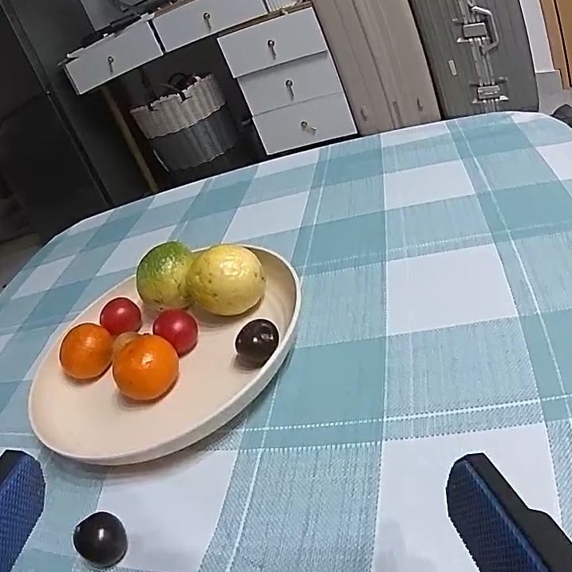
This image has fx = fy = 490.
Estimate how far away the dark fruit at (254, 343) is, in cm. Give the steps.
True size ≈ 2.7 cm
Edges: (240, 358), (274, 324)
Size in the image = √((274 - 240)² + (358 - 324)²) = 48 px
Depth = focal length × true size / size in the image = 490 × 2.7 / 48 = 27.6 cm
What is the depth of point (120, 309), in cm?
35.7
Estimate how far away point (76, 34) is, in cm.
182.7
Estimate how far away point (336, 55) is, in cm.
139.9
